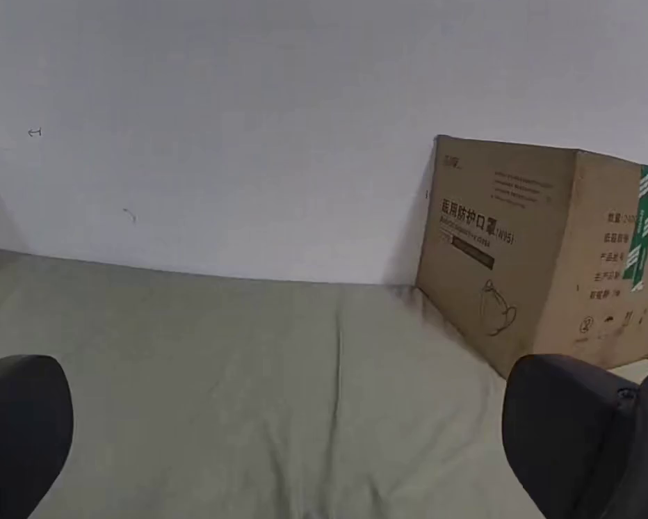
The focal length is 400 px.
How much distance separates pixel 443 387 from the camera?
2.482 ft

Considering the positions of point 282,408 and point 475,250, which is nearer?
point 282,408

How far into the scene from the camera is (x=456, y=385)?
76.9 cm

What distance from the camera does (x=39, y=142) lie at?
948 mm

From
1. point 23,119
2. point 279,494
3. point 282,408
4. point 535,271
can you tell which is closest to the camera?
point 279,494

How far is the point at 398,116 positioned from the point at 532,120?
504 millimetres

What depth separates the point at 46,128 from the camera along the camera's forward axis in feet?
3.08

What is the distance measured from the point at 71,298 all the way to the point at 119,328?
20.1 cm

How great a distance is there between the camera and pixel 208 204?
111.1 centimetres

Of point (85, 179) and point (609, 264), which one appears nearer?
point (609, 264)

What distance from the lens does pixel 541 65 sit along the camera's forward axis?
113.3 cm

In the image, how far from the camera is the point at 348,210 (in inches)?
47.19

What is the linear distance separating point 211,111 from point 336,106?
36.3 centimetres

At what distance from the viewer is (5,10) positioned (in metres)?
0.78

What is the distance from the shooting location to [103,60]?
910mm

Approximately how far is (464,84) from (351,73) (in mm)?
376

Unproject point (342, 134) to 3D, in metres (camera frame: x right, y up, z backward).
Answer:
(0.058, 0.363, -1.118)

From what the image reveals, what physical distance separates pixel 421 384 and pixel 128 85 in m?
1.07

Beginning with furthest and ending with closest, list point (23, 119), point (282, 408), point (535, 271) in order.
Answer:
1. point (23, 119)
2. point (535, 271)
3. point (282, 408)

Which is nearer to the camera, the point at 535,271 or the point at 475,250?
the point at 535,271

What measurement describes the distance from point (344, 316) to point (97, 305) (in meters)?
0.61

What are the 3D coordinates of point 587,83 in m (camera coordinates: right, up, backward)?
(1.013, 0.595, -1.177)

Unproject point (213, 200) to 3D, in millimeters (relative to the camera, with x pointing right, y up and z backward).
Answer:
(-323, 168, -1109)
